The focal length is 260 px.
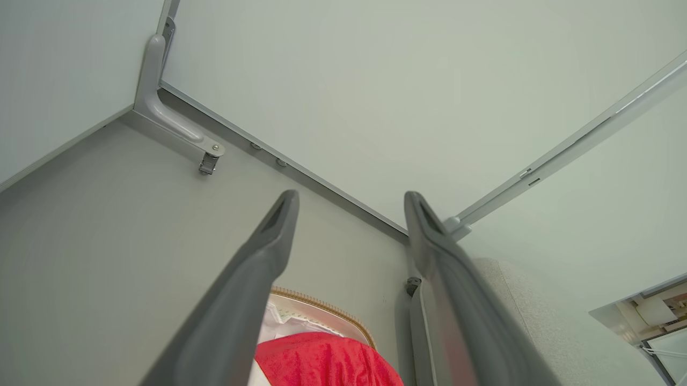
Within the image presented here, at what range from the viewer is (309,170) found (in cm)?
79.9

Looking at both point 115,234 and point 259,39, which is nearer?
point 115,234

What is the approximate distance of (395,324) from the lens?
730 mm

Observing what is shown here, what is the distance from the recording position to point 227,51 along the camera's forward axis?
0.602 meters

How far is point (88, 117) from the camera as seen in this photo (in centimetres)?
43.9

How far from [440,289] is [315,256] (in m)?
0.675

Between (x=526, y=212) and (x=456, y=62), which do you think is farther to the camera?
(x=526, y=212)

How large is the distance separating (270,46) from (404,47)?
305 millimetres

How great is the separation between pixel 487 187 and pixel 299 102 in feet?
2.009

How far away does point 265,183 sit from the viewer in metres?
0.769

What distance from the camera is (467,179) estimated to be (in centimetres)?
78.8

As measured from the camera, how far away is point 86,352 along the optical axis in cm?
34.8

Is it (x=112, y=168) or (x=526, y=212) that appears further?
(x=526, y=212)

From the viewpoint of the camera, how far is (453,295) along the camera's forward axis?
0.062 m

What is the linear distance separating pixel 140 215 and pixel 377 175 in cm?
59.0

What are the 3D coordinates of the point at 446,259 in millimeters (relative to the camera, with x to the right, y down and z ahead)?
(28, 21, 70)

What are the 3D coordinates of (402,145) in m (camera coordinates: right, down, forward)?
(0.164, -0.108, 0.729)

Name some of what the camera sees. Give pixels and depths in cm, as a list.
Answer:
- clothing (322, 358): 40.0 cm
